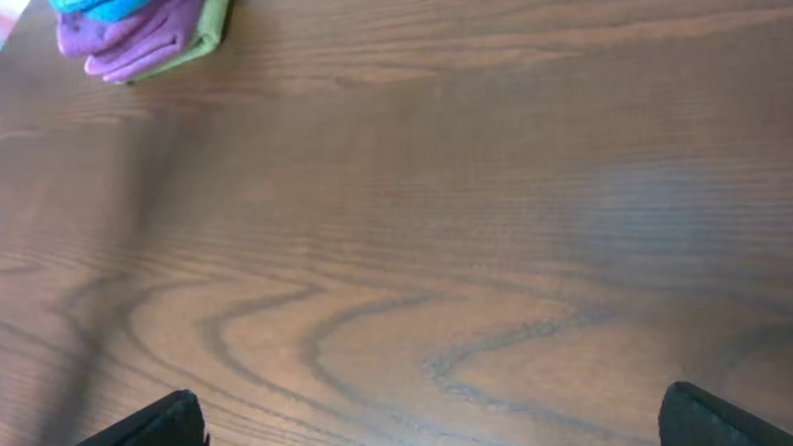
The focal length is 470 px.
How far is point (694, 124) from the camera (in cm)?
27.1
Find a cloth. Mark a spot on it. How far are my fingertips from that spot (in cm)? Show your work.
Where the fingertips would meet: at (420, 423), depth: about 9.5 cm
Cloth: at (87, 35), depth: about 49.3 cm
Forward = object depth - fingertip depth = 49.3 - 9.5 = 39.8 cm
Right of the fingertips: about -35.2 cm
Down from the fingertips: about -26.2 cm
Straight-line distance = sqrt(forward^2 + right^2 + down^2) = sqrt(39.8^2 + (-35.2)^2 + (-26.2)^2) = 59.2 cm
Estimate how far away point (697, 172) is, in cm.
26.1
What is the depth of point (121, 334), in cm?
40.2
